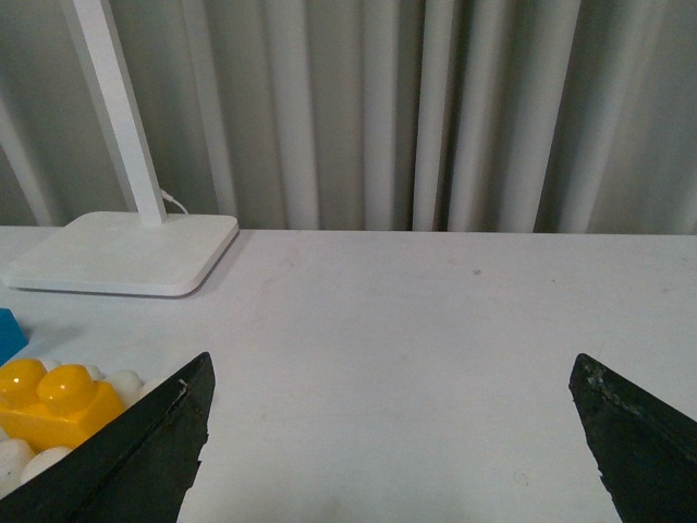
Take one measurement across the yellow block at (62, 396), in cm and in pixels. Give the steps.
Actual size ≈ 4.6 cm
Endpoints: (62, 365), (62, 445)
Size in the image = 445 - 365 = 80 px
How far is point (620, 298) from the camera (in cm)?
41.4
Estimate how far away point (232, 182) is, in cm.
56.8
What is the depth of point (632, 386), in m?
0.09
